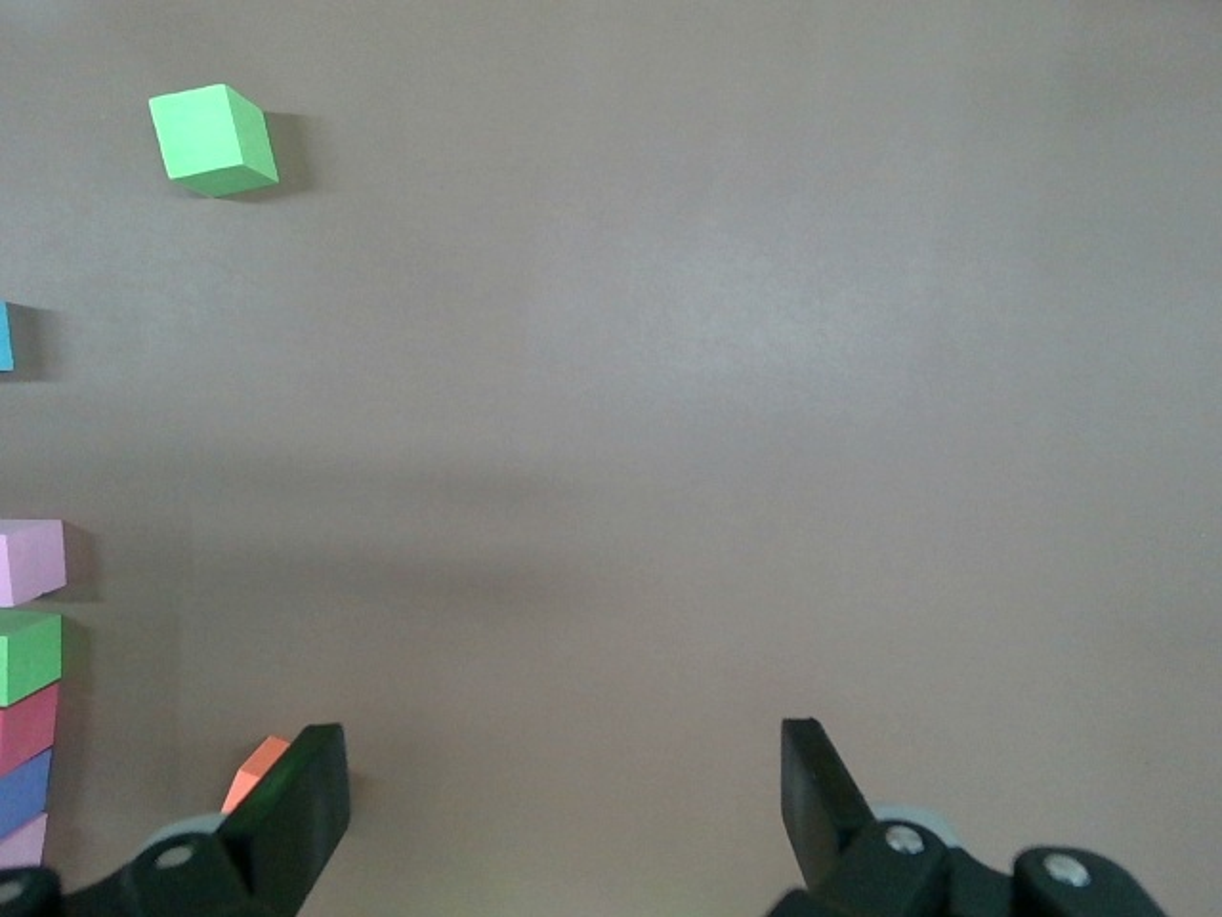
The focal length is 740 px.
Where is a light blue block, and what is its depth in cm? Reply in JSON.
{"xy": [35, 778], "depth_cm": 67.2}
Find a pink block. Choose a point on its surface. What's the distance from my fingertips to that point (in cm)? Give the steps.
Where the fingertips would meet: at (567, 730), depth ≈ 16.4 cm
Pink block: at (31, 543), depth ≈ 62.1 cm
Ahead = object depth − fingertip depth = 62.1 − 16.4 = 45.7 cm
Right of the fingertips ≈ -48.5 cm
Down from the fingertips ≈ 1.0 cm
Straight-line distance = √(ahead² + right² + down²) = √(45.7² + (-48.5)² + 1.0²) = 66.6 cm
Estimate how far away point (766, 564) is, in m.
0.652
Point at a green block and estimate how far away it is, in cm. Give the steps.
Location: (210, 128)
Edge pixels: (162, 153), (266, 128)
Size in pixels = √((266 − 162)² + (153 − 128)²) = 107 px
Real size ≈ 8.0 cm
Distance from the camera = focal length × real size / size in pixels = 740 × 8.0 / 107 = 55.3 cm
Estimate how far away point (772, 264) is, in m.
0.619
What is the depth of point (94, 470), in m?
0.651
